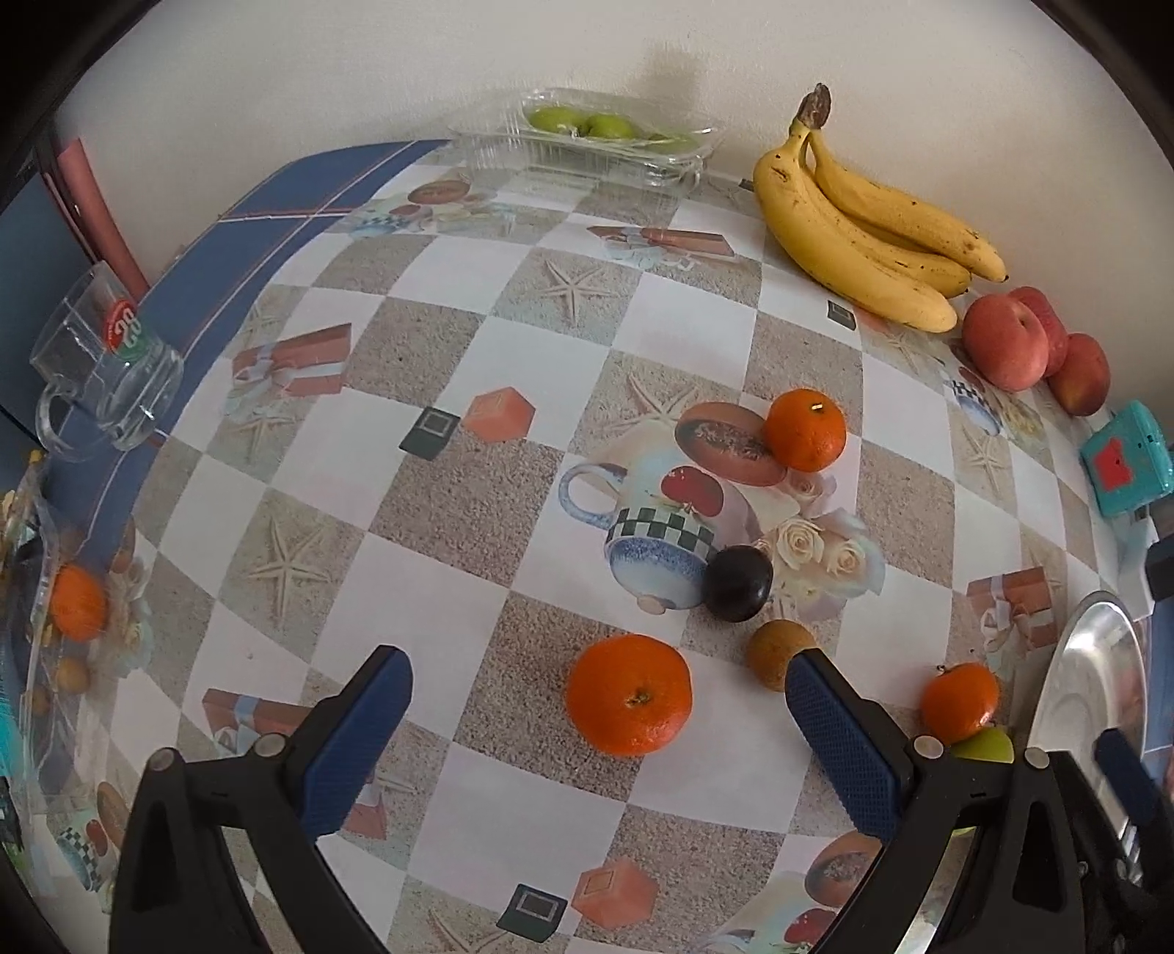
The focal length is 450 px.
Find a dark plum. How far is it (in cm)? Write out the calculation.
Pixel: (738, 584)
Edge pixels: (731, 623), (742, 544)
Size in the image = sqrt((742 - 731)**2 + (623 - 544)**2) = 80 px
True size ~ 2.8 cm
Distance from the camera = focal length * true size / size in the image = 450 * 2.8 / 80 = 15.8 cm
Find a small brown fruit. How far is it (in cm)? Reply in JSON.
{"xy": [778, 644], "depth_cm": 13.8}
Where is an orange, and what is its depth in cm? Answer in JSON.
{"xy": [632, 694], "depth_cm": 12.0}
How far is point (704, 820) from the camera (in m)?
0.133
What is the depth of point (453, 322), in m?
0.206
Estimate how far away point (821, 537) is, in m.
0.174
